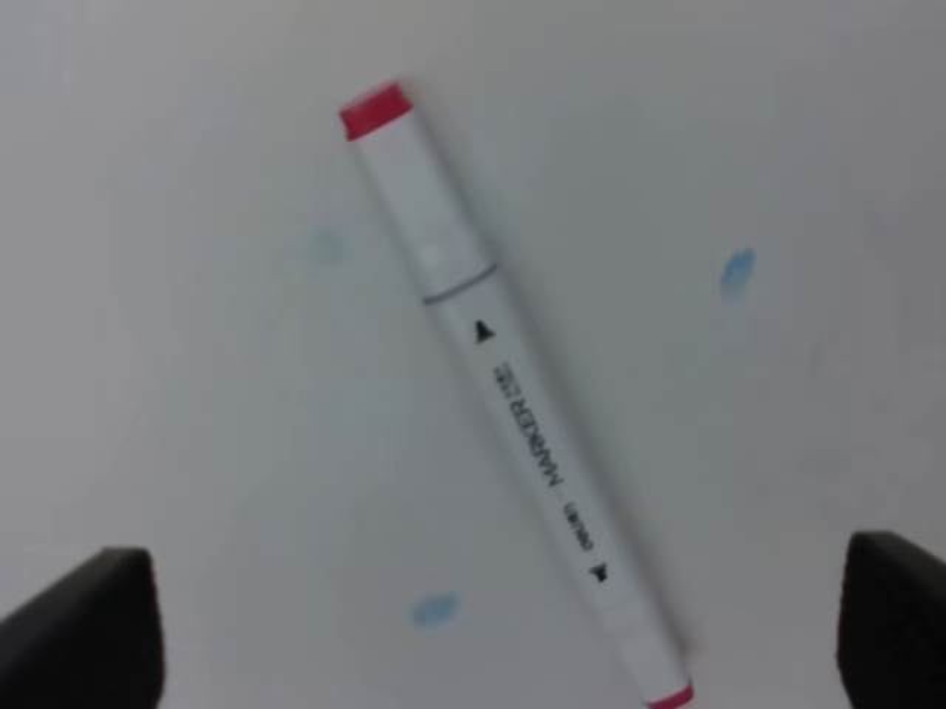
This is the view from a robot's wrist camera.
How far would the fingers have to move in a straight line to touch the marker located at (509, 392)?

0.080m

